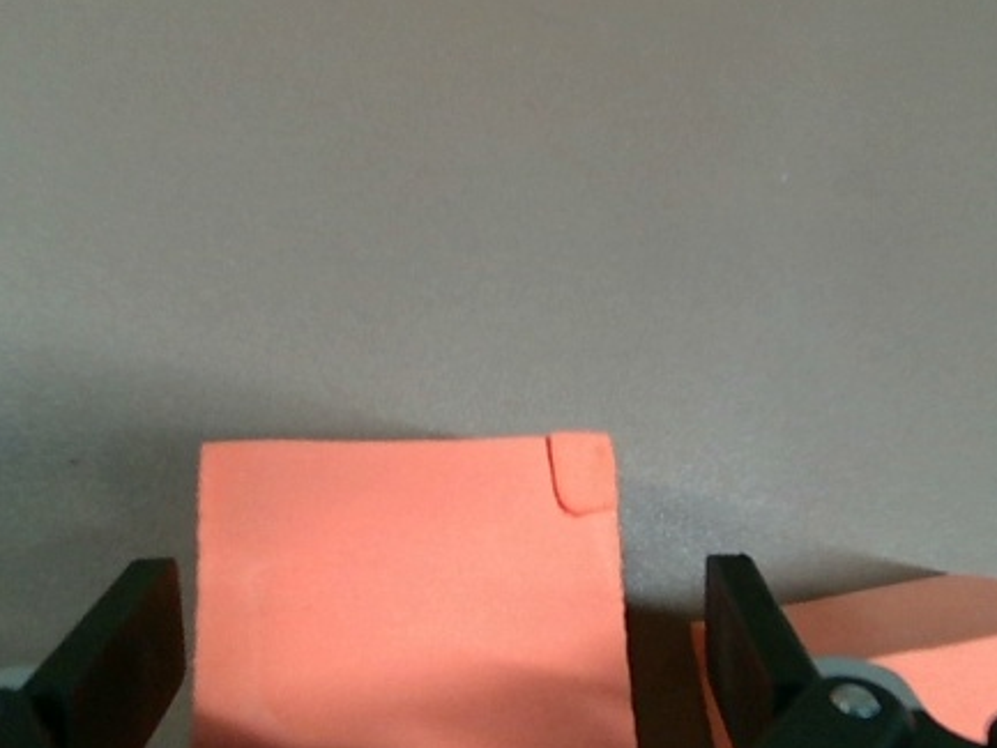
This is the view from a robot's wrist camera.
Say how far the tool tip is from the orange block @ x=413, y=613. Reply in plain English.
4.0 cm in a straight line.
